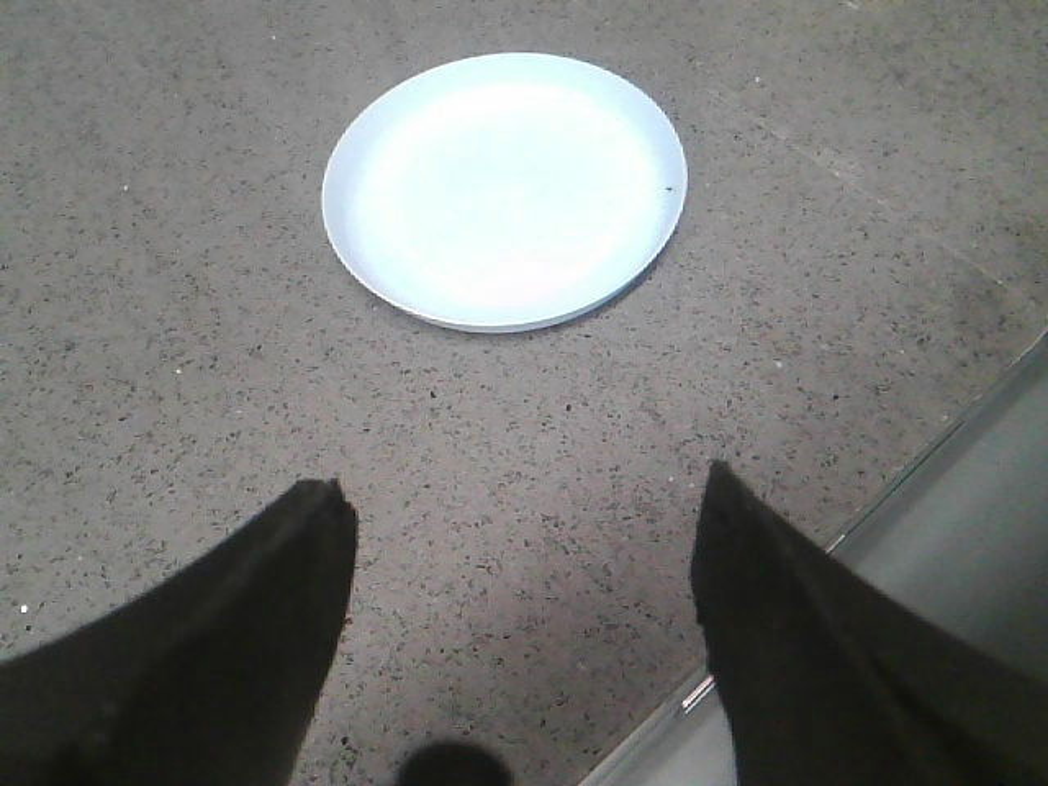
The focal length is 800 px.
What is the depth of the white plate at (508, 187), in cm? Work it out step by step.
True size ≈ 18.2 cm
Opposite edges: (323, 192), (685, 192)
Size in the image = 685 - 323 = 362 px
Distance from the camera = focal length * true size / size in the image = 800 * 18.2 / 362 = 40.2 cm
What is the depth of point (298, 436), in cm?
35.7
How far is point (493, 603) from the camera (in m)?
0.31
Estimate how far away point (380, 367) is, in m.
0.37
